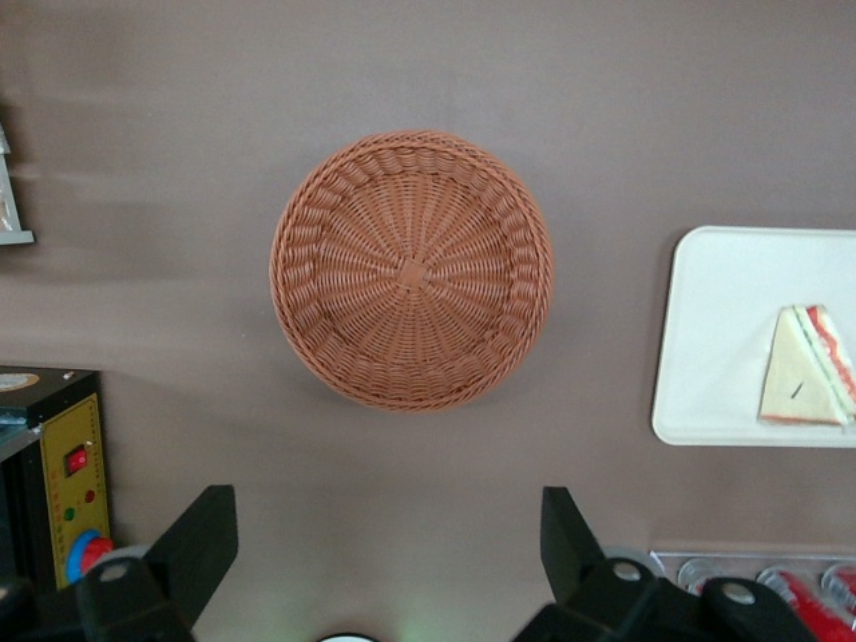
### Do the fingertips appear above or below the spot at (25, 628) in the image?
Above.

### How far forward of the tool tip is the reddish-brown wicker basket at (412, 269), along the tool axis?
42.7 cm.

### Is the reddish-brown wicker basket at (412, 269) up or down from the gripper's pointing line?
Up.

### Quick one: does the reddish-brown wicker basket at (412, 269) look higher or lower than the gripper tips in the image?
Higher.

